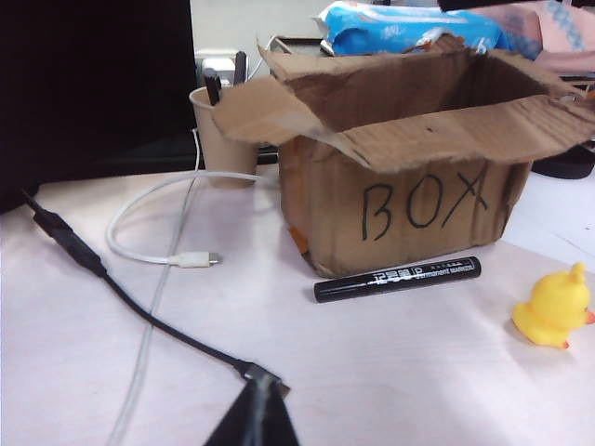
<question>what's the forward distance to the paper box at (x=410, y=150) from the fingertips along the approach axis
[meters]</question>
<answer>0.165 meters.</answer>
<question>Along the line the hand is pointing, how far ahead of the fingertips does the black marker pen at (x=395, y=279) lie? [meters]</question>
<answer>0.197 meters.</answer>
<question>How far to the side of the end effector does the paper box lie? [meters]</question>
<answer>Right 0.067 meters.</answer>
<question>Check: the black marker pen at (x=395, y=279) lies to the left of the end effector? Reply YES or NO.</question>
<answer>NO.</answer>
